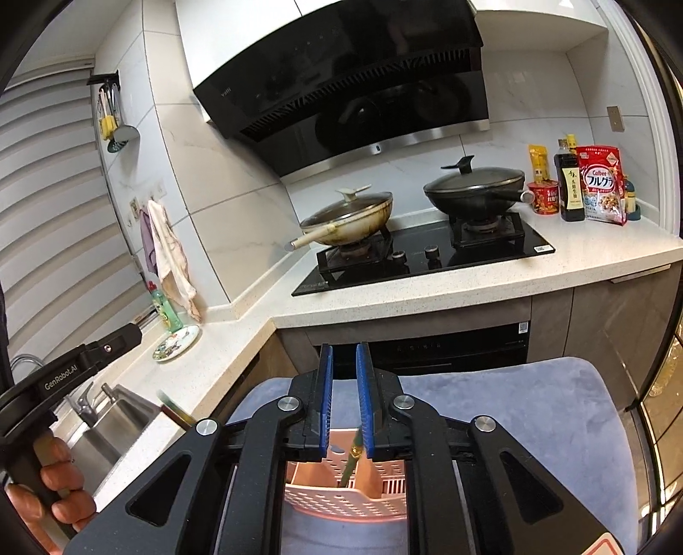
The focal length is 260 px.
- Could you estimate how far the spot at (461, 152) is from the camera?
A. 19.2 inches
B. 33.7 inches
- B
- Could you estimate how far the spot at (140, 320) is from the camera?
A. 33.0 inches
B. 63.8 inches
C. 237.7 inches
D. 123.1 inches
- A
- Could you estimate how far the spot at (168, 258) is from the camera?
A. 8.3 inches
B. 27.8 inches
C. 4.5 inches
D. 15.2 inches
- B
